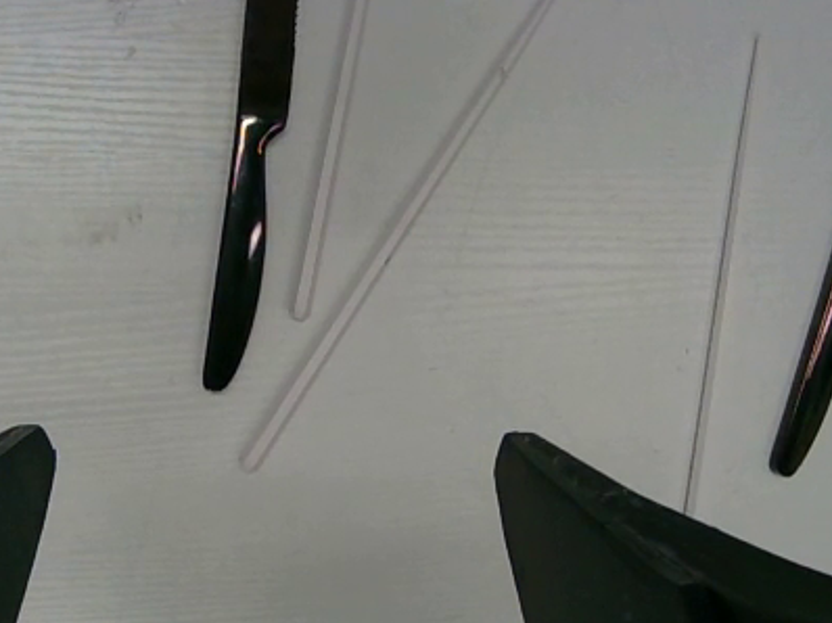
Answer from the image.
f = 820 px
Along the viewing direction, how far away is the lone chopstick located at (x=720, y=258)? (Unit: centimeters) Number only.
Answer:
33.7
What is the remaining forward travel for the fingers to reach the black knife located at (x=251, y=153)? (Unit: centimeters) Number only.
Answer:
16.9
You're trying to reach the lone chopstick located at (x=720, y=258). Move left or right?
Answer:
right
